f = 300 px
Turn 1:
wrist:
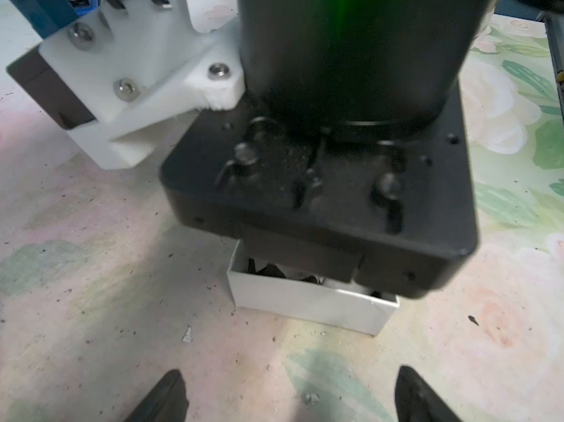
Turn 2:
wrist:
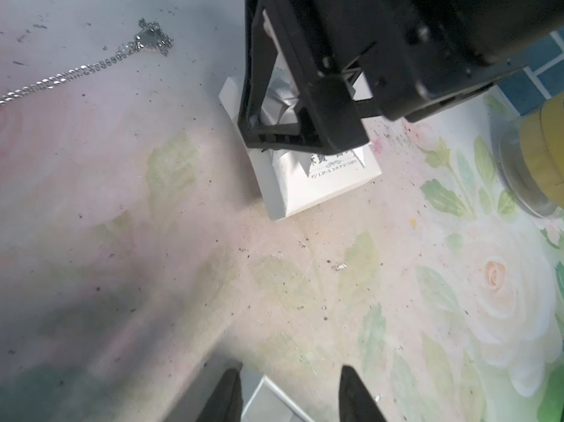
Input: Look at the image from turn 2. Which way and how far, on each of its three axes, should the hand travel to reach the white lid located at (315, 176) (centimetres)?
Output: 1 cm to the right, 2 cm up and 9 cm forward from the fingertips.
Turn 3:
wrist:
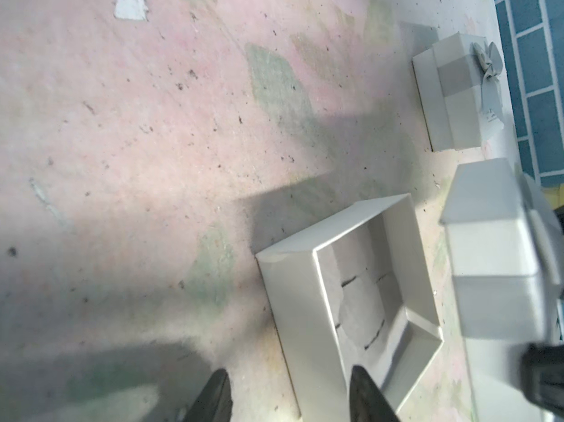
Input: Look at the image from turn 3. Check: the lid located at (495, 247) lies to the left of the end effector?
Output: no
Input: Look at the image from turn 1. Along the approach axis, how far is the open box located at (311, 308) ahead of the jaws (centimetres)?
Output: Something like 4 cm.
